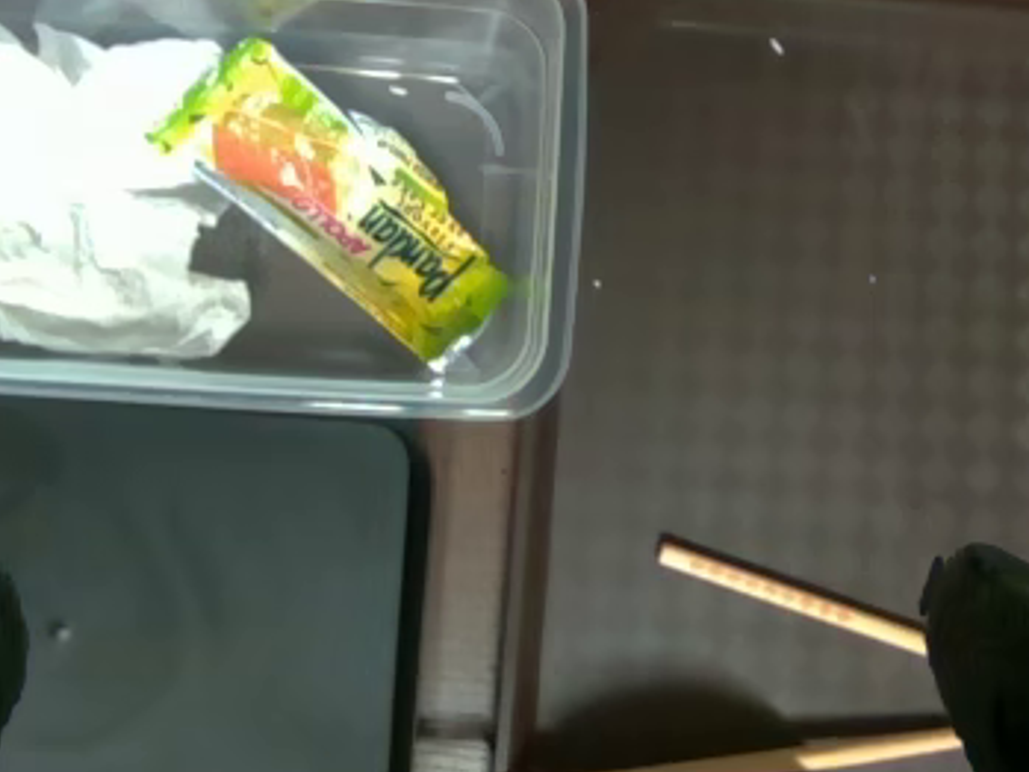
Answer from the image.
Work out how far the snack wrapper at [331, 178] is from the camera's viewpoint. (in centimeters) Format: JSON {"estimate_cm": 34.9}
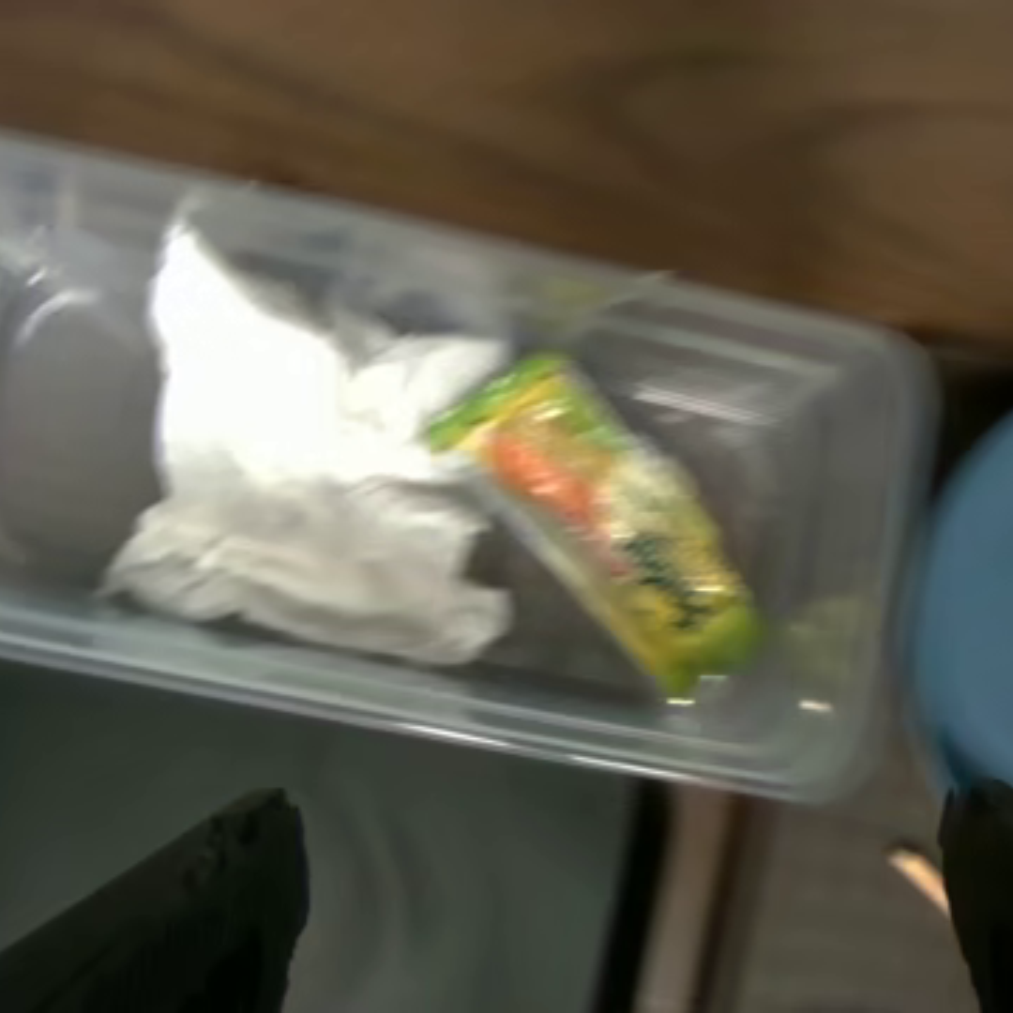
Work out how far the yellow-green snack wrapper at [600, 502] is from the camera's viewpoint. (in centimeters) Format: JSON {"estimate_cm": 32.9}
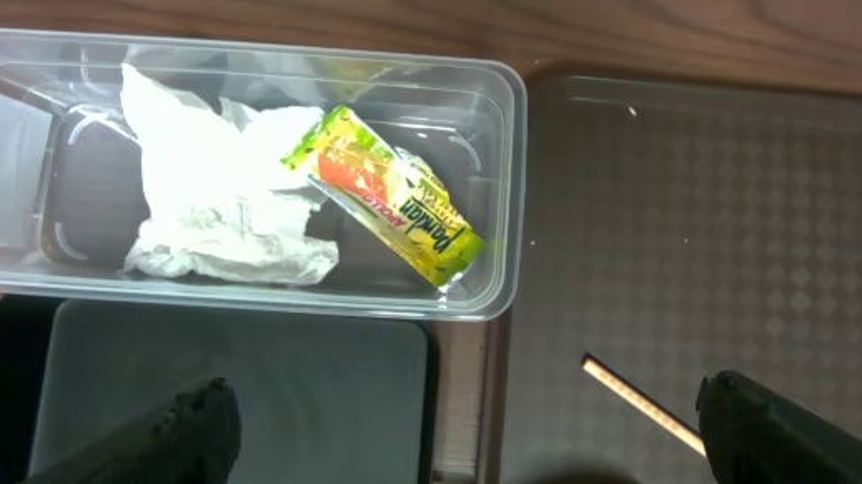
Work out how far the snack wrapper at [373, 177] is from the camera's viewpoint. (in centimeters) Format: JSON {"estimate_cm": 35.0}
